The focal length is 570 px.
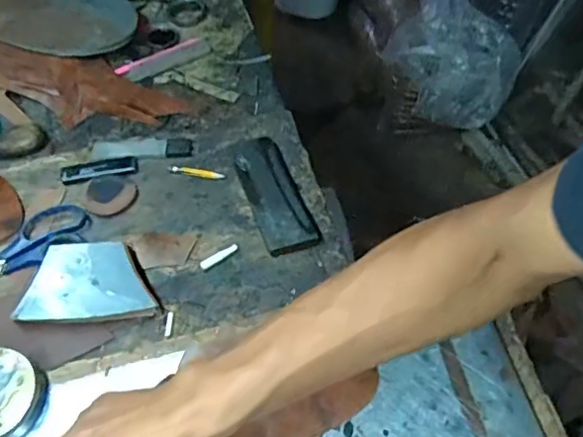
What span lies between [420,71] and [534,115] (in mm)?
397

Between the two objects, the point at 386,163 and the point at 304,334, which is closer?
the point at 304,334

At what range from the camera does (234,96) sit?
0.722 meters

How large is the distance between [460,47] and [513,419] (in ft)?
4.260

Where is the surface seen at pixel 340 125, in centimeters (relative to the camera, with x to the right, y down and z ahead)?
(15.0, -29.0, 175.1)

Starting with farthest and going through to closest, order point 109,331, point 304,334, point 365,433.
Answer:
point 109,331
point 365,433
point 304,334

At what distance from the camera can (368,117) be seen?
5.682ft

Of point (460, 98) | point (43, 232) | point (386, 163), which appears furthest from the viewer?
point (386, 163)

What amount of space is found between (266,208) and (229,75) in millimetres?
243

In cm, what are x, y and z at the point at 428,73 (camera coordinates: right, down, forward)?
(38.1, -40.4, 157.6)

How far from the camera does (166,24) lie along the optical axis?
2.617 ft

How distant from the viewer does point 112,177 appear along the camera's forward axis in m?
0.621

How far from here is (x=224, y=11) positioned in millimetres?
813

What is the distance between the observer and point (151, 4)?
817mm

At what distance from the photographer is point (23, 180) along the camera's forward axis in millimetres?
631

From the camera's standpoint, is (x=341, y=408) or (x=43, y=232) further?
(x=43, y=232)

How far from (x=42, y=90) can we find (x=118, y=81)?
0.305ft

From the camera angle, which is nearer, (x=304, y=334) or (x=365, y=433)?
(x=304, y=334)

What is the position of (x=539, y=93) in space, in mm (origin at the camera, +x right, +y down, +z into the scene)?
(741, -373, 1685)

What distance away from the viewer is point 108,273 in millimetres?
536

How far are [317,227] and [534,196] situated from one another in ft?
0.955

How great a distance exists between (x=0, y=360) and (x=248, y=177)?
0.963 feet

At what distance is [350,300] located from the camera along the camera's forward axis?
0.358 metres
